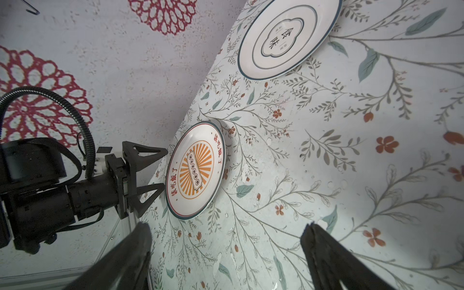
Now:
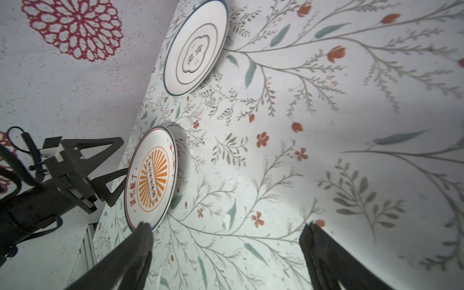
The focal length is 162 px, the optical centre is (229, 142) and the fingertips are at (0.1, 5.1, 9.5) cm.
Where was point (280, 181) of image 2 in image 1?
[419, 200]
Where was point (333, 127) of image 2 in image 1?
out of view
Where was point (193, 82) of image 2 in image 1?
[277, 67]
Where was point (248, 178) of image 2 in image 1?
[359, 186]
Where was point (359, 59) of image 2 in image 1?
out of view
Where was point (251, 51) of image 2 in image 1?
[371, 39]
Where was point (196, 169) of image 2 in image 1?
[274, 161]
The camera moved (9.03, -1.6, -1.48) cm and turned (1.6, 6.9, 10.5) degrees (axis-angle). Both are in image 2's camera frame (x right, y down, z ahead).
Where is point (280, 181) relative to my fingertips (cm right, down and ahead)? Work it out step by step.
In image 1: (419, 200)
Lens distortion: small
With the camera's turn undone = (419, 200) rotated by (-1.6, -6.9, -10.5) degrees = (386, 168)
Parallax in x = 386 - 280 = 106 px
Pixels from centre = 386 - 229 = 157 px
Depth = (focal length * move right - pixels from centre * move ahead) / parallax = (162 * 9.03 - 157 * (-1.48)) / 106 = (1462.86 - (-232.36)) / 106 = 1695.22 / 106 = 16.0 cm
Right of the camera: about 5.0 cm
Down from the camera: about 3.6 cm
Offset = (right, down, depth) - fingertips = (5.0, 3.6, 16.0) - (0.1, 5.1, 9.5) = (4.9, -1.5, 6.5) cm
Between the fingers? no
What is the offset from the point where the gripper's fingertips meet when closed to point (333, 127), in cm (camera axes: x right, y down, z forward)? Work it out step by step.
In image 1: out of view, so can't triangulate
Depth by eye: about 14.4 cm
Right of the camera = (x - centre x) * depth / focal length = (333 - 229) * 14.4 / 162 = 9.2 cm
Down from the camera = (y - centre y) * depth / focal length = (127 - 142) * 14.4 / 162 = -1.3 cm
Offset = (right, down, depth) - fingertips = (9.2, -1.3, 14.4) - (0.1, 5.1, 9.5) = (9.1, -6.4, 4.9) cm
Between the fingers? no
